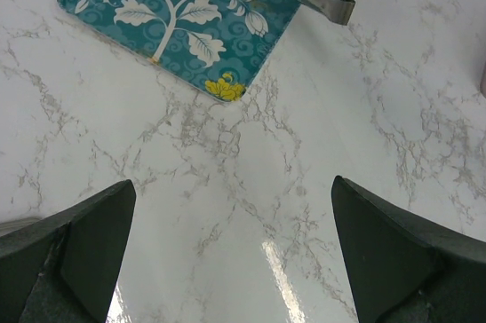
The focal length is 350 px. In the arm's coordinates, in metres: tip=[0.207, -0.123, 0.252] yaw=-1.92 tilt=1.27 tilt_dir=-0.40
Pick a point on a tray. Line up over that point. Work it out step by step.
Tray: pixel (178, 19)
Where the gripper would land: (197, 246)
Offset right in the image: about -0.036 m
Offset up in the image: about 0.288 m
Image right, in the arm's axes = (cos(yaw), sin(yaw)) = (cos(-1.92), sin(-1.92)) = (-0.342, -0.940)
Image up, in the arm's axes = (-sin(yaw), cos(yaw)) = (0.940, -0.342)
Move = offset right * image right + offset up * image up = -0.036 * (-0.342, -0.940) + 0.288 * (0.940, -0.342) = (0.283, -0.065) m
New position = tip + move = (0.207, -0.123) + (0.283, -0.065) = (0.490, -0.188) m
Distance to move = sqrt(0.283^2 + (-0.065)^2) = 0.290 m
Lined up before the move (within 0.02 m)? 0.290 >= 0.02, so no
